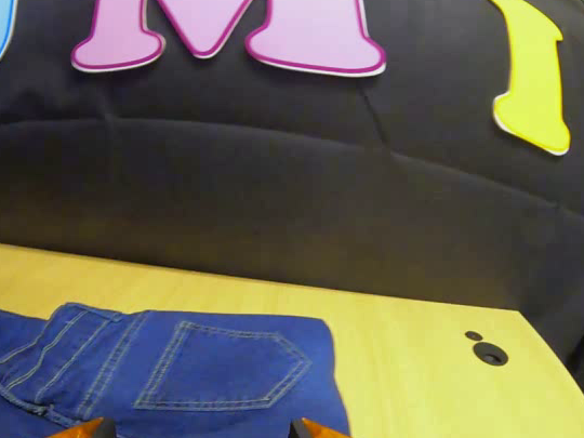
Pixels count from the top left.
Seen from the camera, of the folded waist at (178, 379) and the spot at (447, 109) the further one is the spot at (447, 109).
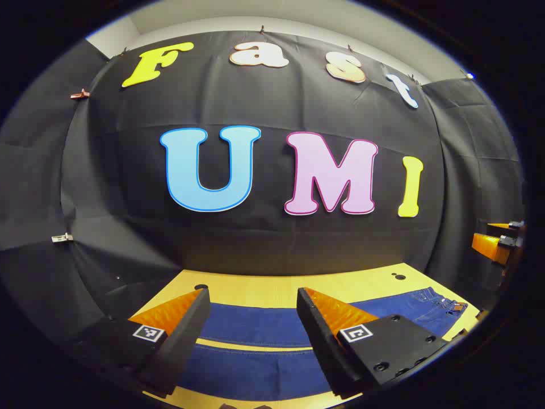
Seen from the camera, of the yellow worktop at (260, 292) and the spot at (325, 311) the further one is the yellow worktop at (260, 292).
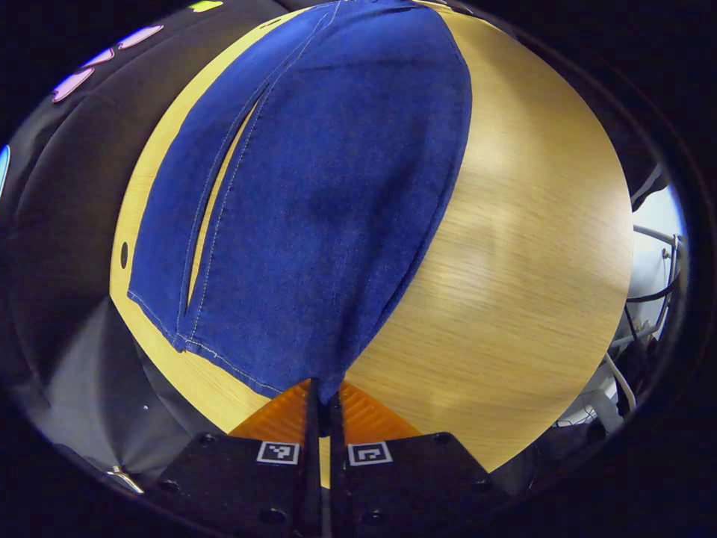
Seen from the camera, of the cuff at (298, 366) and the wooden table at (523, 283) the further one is the cuff.
